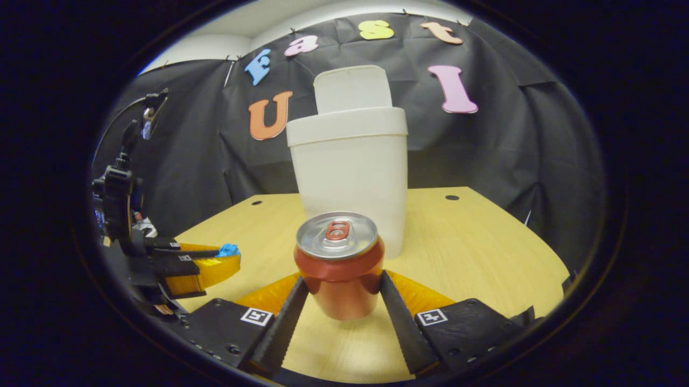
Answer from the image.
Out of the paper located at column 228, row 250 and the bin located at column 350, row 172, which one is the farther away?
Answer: the bin
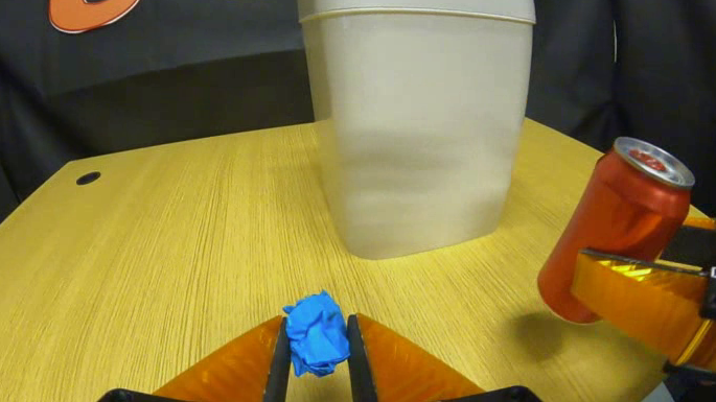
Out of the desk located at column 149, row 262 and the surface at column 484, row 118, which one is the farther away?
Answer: the desk located at column 149, row 262
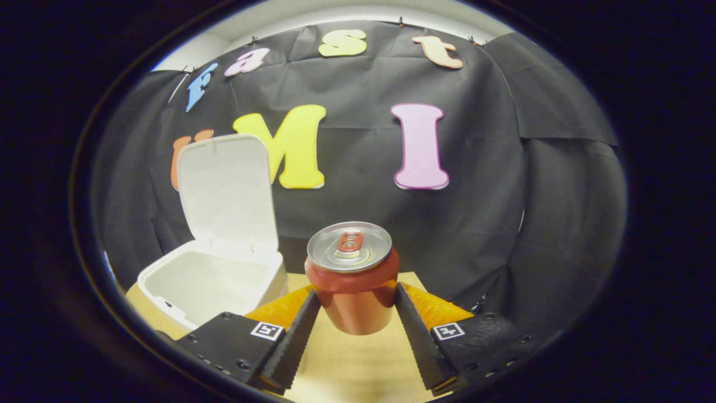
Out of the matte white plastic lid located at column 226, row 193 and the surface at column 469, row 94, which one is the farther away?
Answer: the surface at column 469, row 94
